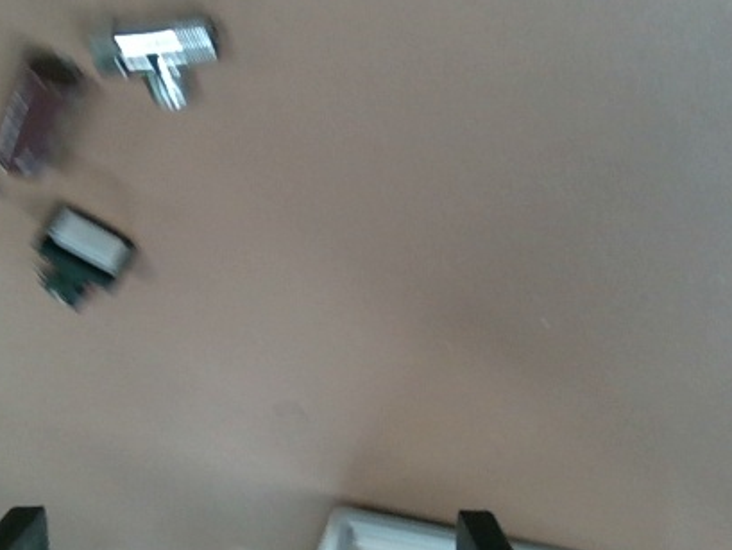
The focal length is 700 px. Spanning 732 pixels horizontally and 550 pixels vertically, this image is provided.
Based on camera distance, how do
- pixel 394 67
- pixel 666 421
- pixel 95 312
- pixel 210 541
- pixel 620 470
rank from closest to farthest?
pixel 394 67
pixel 95 312
pixel 666 421
pixel 620 470
pixel 210 541

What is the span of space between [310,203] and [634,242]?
17.7cm

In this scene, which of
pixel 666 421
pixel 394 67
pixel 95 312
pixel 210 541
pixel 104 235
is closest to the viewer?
pixel 394 67

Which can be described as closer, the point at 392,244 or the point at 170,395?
the point at 392,244

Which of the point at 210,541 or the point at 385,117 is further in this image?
the point at 210,541

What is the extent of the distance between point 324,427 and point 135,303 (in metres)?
0.16

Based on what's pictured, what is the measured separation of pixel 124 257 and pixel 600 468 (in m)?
0.36

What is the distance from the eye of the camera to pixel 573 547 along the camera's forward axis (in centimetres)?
56.3

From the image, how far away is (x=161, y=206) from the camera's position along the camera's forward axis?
1.271 ft

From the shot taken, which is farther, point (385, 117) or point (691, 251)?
point (691, 251)

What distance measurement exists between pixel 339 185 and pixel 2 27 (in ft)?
0.61

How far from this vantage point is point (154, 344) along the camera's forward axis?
0.45m

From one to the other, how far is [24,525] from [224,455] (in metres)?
0.40

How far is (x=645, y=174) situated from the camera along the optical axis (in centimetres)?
36.6

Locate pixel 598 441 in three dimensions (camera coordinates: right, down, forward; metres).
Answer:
(0.157, 0.114, 0.487)

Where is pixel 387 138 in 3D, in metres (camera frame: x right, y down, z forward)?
(0.010, -0.069, 0.358)

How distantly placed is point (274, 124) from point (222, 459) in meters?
0.28

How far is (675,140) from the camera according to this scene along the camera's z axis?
1.163 ft

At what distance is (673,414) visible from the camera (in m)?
0.47

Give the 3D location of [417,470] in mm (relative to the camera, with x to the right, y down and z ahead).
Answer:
(37, 144, 516)

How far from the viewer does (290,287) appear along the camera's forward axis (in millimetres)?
419

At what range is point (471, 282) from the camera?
0.41 meters

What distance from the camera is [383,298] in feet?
1.38
